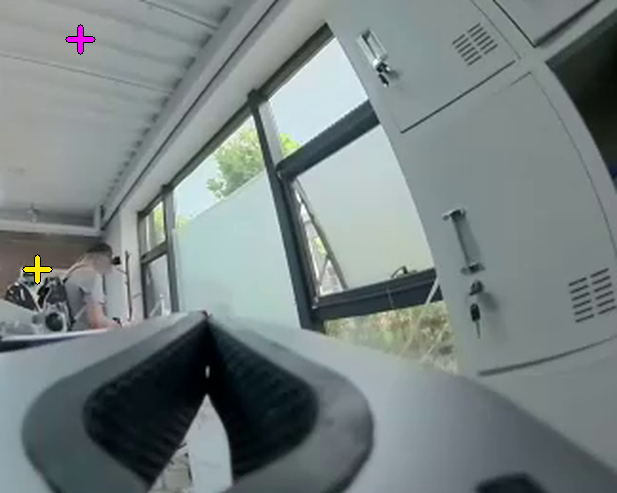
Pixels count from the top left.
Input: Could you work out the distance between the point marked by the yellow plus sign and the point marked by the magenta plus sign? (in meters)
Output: 3.49 meters
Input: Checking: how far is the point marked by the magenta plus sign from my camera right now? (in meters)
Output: 1.14 meters
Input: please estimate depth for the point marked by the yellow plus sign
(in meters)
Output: 2.98 meters
